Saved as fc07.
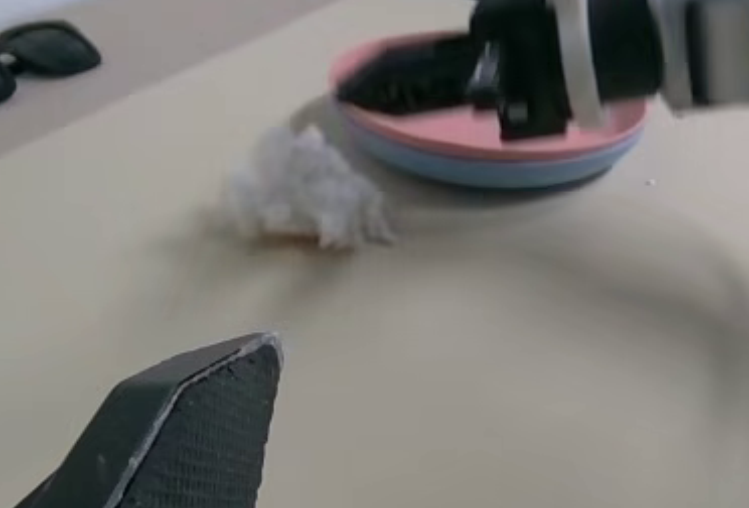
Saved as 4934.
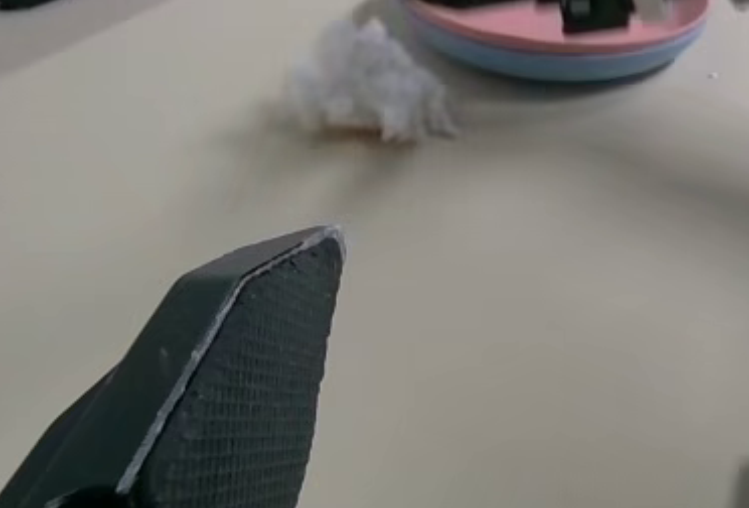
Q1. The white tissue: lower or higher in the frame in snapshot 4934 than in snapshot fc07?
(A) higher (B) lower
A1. (A)

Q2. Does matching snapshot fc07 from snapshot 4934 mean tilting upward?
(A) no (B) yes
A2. (B)

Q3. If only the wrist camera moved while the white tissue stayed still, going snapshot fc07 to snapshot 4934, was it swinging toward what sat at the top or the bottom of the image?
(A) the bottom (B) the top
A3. (A)

